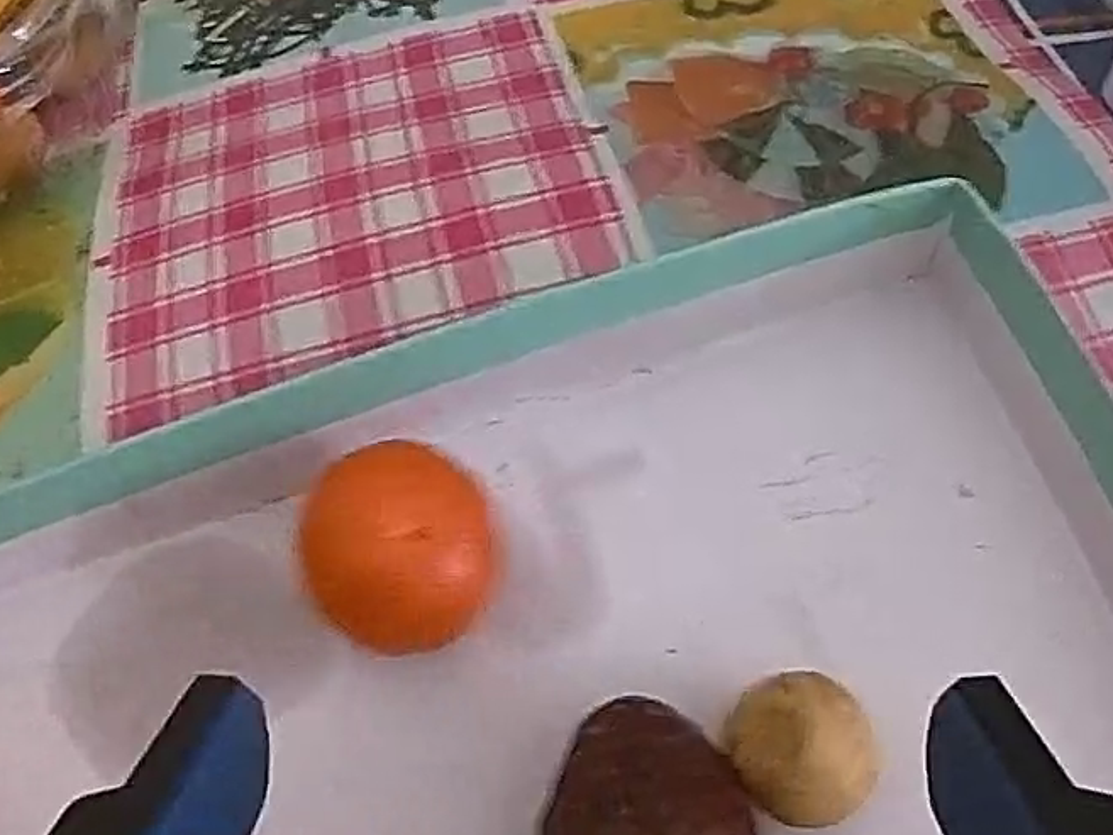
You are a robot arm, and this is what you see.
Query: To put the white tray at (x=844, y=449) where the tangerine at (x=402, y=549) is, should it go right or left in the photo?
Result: Left.
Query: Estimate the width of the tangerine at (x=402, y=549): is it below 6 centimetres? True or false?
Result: True.
